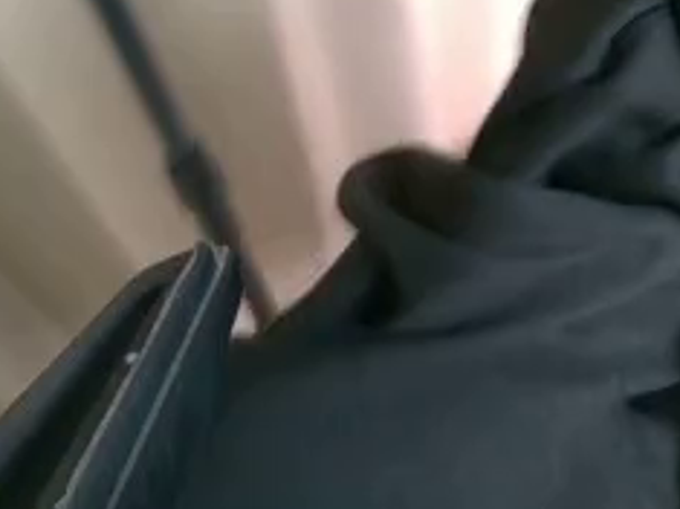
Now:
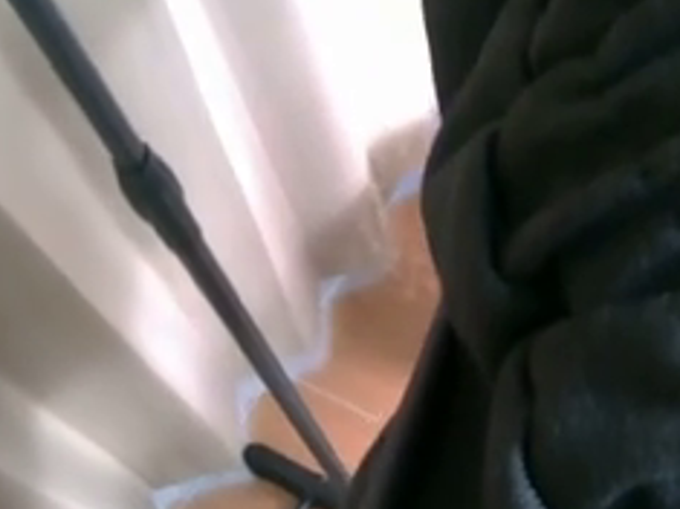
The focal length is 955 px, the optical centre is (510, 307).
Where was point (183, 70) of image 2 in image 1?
[272, 45]
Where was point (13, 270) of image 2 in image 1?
[65, 213]
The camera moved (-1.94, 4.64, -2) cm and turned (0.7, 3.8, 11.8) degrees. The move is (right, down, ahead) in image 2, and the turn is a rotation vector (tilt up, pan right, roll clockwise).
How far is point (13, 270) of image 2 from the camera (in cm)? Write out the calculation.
In image 1: (65, 213)
Lens distortion: small
Corrected for the turn = (65, 213) rotated by (-0.7, -3.8, -11.8) degrees = (-23, 324)
Parallax in y = 324 − 270 = 54 px
Pixels from centre = 324 − 307 = 17 px
Depth = (focal length × move down − pixels from centre × move ahead) / parallax = (955 × 4.64 − 17 × (-2)) / 54 = (4431.2 − (-34)) / 54 = 4465.2 / 54 = 82.7 cm
